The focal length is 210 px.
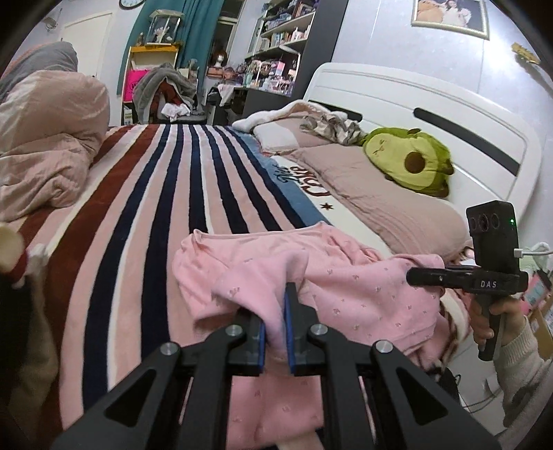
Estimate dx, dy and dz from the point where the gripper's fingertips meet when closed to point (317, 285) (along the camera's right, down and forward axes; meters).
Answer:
(0.033, 0.005, 0.026)

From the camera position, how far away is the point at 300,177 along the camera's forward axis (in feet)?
2.146

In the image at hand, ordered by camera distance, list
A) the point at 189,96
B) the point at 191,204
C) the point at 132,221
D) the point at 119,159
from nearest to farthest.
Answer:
1. the point at 132,221
2. the point at 191,204
3. the point at 119,159
4. the point at 189,96

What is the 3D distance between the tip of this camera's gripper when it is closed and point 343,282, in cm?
6.3

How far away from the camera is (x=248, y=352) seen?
2.70 inches

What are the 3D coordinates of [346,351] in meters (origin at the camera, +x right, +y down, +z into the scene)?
(0.026, 0.042, 0.064)

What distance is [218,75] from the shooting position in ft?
7.098

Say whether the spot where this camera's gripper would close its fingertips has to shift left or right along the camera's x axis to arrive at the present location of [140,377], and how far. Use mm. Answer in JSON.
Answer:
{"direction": "left", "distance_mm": 45}

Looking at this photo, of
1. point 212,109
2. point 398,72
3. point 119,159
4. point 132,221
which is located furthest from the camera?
point 212,109

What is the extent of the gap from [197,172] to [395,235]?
1.726ft

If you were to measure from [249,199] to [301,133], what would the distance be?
1.784 ft

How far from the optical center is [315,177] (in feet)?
2.238

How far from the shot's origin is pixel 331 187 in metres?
0.616

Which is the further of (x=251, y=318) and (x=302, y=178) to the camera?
(x=302, y=178)

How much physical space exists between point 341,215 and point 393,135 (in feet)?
1.539

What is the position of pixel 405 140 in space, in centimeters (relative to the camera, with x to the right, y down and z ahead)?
(48.0, -34.1, 61.5)

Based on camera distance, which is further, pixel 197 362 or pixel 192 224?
pixel 192 224

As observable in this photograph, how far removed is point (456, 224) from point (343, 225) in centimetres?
32.7

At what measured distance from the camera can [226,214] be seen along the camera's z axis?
0.402 m

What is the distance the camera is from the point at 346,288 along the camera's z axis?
16.1cm

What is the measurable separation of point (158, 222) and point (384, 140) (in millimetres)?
787

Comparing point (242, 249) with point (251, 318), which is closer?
point (251, 318)

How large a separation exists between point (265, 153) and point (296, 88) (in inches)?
35.87

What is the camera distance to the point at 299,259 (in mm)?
138

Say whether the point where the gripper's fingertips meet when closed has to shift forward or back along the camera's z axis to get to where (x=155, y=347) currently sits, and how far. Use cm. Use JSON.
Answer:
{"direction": "forward", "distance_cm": 3.4}

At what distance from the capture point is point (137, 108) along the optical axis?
1312mm

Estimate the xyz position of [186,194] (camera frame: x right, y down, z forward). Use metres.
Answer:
(-0.194, -0.086, 0.430)
